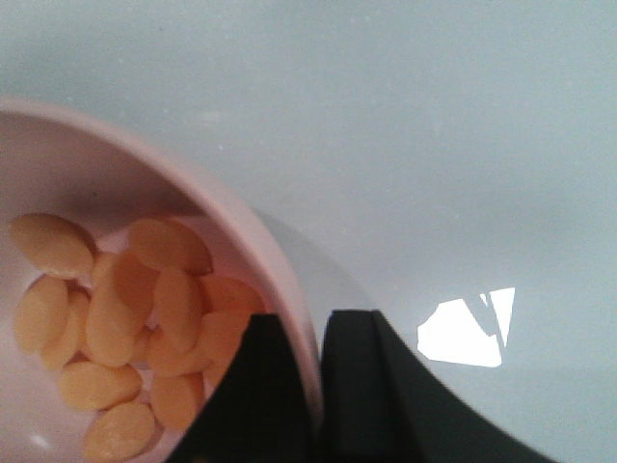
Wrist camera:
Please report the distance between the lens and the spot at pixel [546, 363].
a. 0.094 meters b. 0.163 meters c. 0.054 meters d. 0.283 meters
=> b.
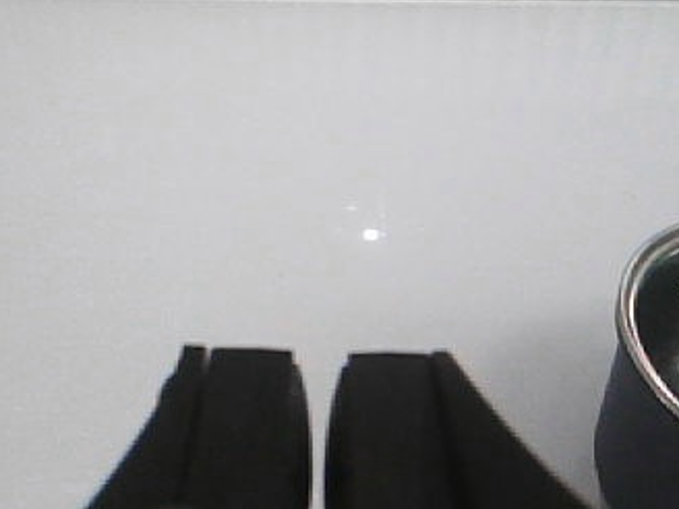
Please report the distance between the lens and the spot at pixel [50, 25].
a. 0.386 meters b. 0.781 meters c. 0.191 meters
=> b.
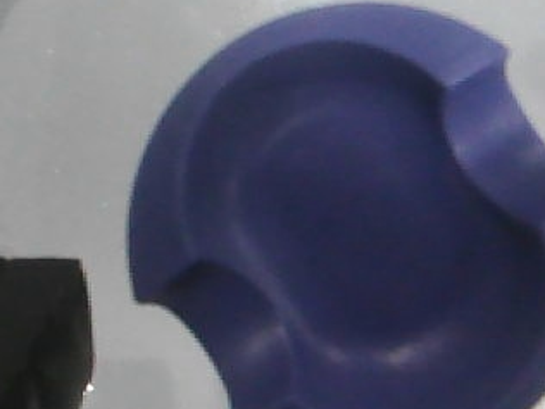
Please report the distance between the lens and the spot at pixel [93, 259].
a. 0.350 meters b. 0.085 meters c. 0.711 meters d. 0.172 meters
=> d.
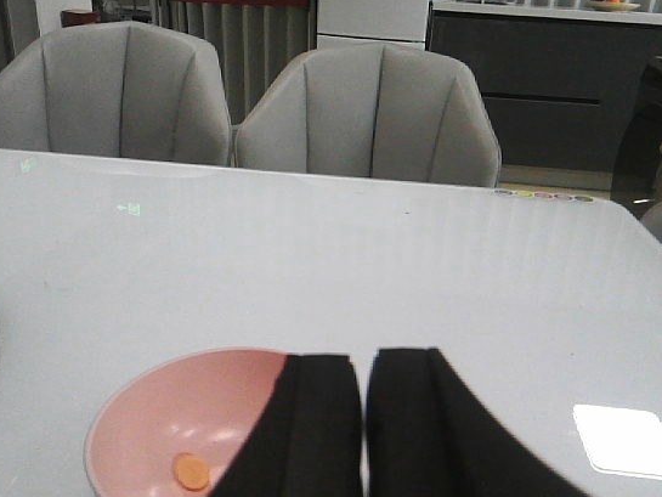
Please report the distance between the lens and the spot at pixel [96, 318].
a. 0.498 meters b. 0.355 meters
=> a.
